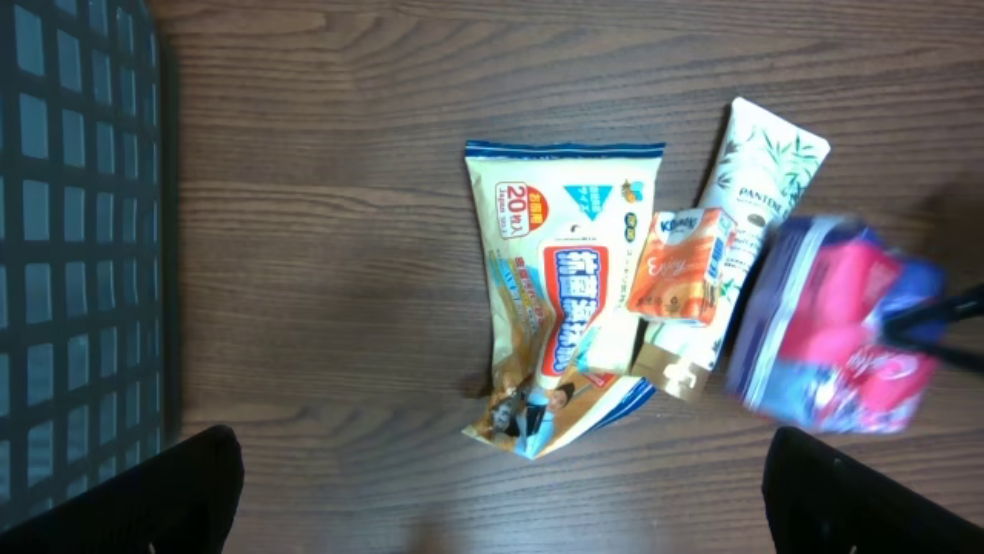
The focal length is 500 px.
If you edit the photo so the snack pouch seen at column 565, row 193 and the white Pantene tube seen at column 771, row 154 trade places, would the snack pouch seen at column 565, row 193 then be on the right or left of the white Pantene tube seen at column 771, row 154? right
If you read the photo like a line of Hebrew text, does the orange packet seen at column 692, row 233 come before or after the middle? before
If this image were projected onto a thin translucent screen, which side of the white Pantene tube seen at column 771, row 154 would the snack pouch seen at column 565, row 193 seem to be on, left or right, to someone standing beside the projector? left
